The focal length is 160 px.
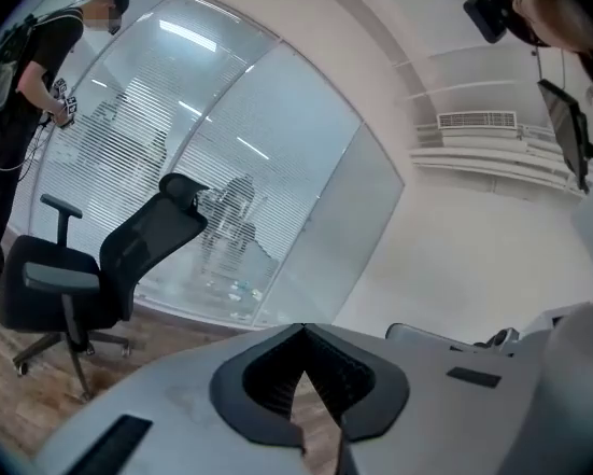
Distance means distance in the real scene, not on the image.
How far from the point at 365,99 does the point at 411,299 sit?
216.8 centimetres

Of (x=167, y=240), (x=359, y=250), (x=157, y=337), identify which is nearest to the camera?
(x=167, y=240)

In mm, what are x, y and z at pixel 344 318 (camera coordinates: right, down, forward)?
(625, 1039, 1904)

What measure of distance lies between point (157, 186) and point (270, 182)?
0.77 meters

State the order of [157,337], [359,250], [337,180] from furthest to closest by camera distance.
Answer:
[359,250]
[337,180]
[157,337]

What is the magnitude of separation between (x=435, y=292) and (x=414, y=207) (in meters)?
1.11

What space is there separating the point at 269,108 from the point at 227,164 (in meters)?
0.52

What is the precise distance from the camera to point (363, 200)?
1.61 metres

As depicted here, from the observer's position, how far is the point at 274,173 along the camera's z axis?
45.39 inches

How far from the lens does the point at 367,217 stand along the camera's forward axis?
66.84 inches

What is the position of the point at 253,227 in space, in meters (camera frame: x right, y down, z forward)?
(-0.320, -0.074, 1.188)

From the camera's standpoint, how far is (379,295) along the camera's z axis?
1.74 meters

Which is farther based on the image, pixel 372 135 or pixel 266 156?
pixel 372 135

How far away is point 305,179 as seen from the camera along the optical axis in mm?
1271

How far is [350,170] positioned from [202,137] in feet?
4.09

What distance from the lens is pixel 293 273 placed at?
144.6 centimetres

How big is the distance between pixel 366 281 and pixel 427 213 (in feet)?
3.86

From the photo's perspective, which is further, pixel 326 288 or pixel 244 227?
pixel 326 288

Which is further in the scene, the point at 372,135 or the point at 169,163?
the point at 372,135

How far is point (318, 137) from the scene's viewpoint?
1.22m

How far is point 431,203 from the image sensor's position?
5.699 ft

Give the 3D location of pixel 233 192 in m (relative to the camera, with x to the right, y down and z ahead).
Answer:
(-0.434, -0.313, 1.059)

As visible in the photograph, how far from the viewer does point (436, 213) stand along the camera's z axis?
64.63 inches
